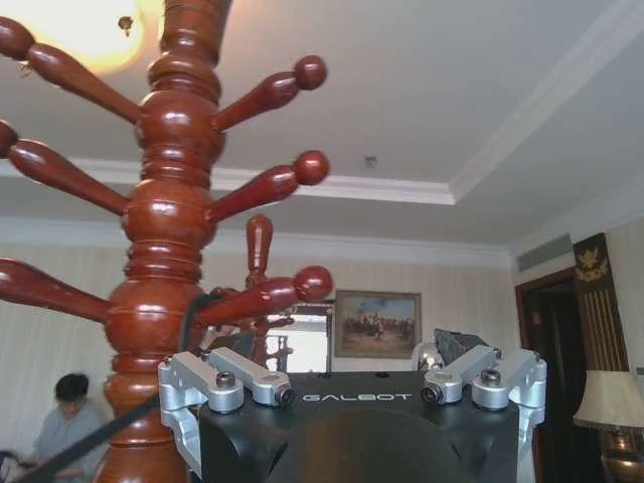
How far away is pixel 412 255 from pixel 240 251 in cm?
165.4

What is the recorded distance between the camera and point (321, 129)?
7.629 ft

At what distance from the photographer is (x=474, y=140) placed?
7.832 feet

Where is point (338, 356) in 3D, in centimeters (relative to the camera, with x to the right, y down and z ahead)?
(12.9, 98.2, 353.7)

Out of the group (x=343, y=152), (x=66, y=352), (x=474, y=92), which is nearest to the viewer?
(x=474, y=92)

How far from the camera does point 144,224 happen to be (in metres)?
0.339

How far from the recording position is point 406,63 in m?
1.809

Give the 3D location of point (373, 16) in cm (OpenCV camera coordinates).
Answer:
(19.7, -91.6, 156.6)

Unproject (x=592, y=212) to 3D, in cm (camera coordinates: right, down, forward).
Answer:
(197.7, -25.0, 290.3)

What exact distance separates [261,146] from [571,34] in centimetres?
169.2

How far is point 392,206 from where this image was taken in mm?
3078

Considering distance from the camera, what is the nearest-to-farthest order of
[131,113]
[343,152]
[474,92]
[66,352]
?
[131,113] < [474,92] < [343,152] < [66,352]

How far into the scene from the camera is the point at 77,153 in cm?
265.0

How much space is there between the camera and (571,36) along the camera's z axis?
1638 millimetres

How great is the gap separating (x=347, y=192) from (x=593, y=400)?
79.85 inches

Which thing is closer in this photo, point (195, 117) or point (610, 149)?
point (195, 117)

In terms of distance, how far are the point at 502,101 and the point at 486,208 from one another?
3.914ft

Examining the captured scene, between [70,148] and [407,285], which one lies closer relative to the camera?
[70,148]

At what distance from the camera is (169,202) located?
34.3cm

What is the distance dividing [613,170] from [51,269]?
440.2cm

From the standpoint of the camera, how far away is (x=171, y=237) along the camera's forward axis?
13.49 inches

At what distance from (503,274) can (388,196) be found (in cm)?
177.0

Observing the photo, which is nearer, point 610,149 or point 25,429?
point 610,149
